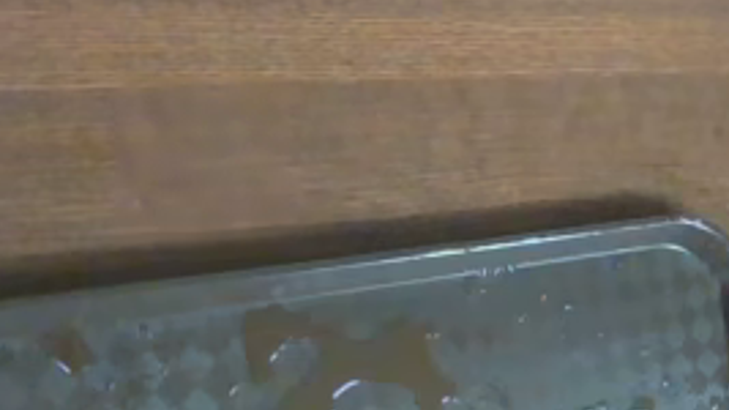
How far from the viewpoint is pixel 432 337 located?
0.412 metres

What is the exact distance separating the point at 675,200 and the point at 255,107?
0.227 metres

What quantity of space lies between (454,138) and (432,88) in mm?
26

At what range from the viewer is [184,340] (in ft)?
1.250

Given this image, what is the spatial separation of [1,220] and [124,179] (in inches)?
1.93

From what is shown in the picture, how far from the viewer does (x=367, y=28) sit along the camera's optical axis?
0.424 meters

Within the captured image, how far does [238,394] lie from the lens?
385 millimetres

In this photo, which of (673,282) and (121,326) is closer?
(121,326)

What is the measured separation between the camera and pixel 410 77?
0.427 meters

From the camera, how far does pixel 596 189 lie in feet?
1.473

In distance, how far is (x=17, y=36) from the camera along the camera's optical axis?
38.0 centimetres

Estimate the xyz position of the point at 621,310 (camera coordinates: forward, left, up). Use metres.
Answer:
(0.443, -0.132, -0.054)

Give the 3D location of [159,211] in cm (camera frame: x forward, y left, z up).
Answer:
(38.6, 8.5, -0.3)

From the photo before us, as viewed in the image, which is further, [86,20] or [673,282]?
[673,282]

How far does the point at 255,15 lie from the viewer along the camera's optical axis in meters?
0.410

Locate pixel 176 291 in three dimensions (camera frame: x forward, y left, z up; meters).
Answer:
(0.382, 0.078, -0.036)

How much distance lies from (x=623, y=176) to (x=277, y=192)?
0.599 ft

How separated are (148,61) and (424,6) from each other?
5.22 inches

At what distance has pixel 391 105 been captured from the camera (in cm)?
42.3

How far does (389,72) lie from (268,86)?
58 millimetres

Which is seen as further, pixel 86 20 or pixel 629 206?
pixel 629 206
